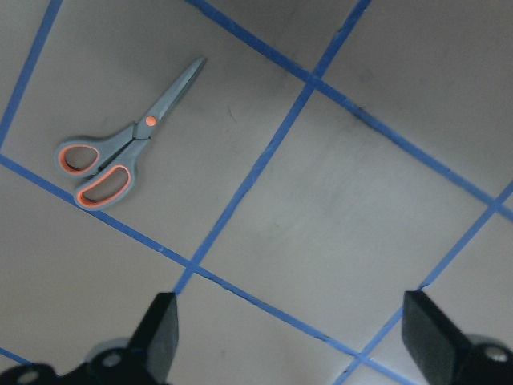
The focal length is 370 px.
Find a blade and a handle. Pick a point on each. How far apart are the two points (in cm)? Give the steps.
Blade: pixel (182, 83), depth ≈ 35.4 cm
Handle: pixel (123, 164), depth ≈ 37.2 cm
Difference in the image plane ≈ 9.8 cm
Depth difference = 37.2 - 35.4 = 1.8 cm
Straight-line distance = √(difference in the image plane² + depth difference²) = √(9.8² + 1.8²) = 10.0 cm
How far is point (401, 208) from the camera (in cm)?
38.6
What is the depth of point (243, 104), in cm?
35.9
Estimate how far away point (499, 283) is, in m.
0.41
